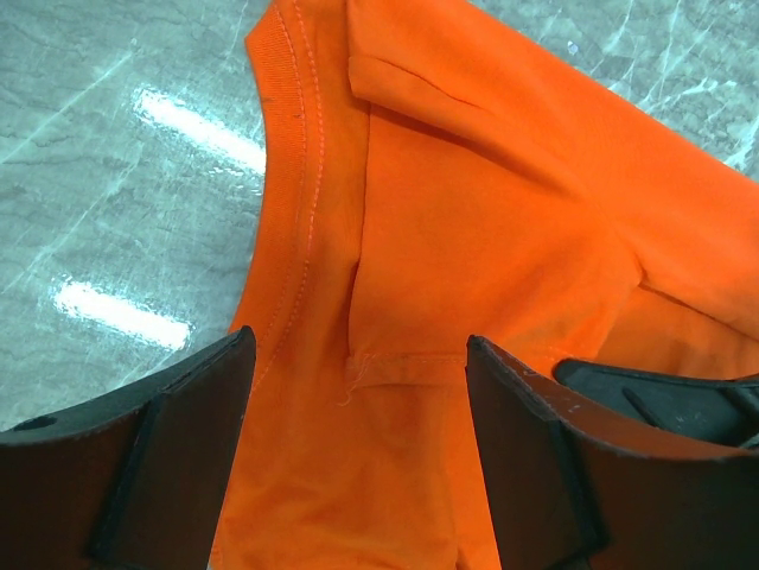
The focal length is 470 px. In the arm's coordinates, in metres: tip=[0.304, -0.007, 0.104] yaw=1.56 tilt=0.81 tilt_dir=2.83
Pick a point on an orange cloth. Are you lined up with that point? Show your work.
Orange cloth: at (463, 189)
Going straight down, the gripper lands at: (316, 304)
Error right in the image ≈ 0.076 m
Error up in the image ≈ 0.058 m
Image right, in the arm's axes = (cos(yaw), sin(yaw)) = (cos(1.56), sin(1.56)) = (0.011, 1.000)
Image up, in the arm's axes = (-sin(yaw), cos(yaw)) = (-1.000, 0.011)
Move = error right × image right + error up × image up = 0.076 × (0.011, 1.000) + 0.058 × (-1.000, 0.011) = (-0.057, 0.077) m
New position = tip + move = (0.304, -0.007) + (-0.057, 0.077) = (0.247, 0.070) m
Distance to move = √((-0.057)² + 0.077²) = 0.096 m
Lined up (within 0.02 m)? 0.096 ≥ 0.02, so no
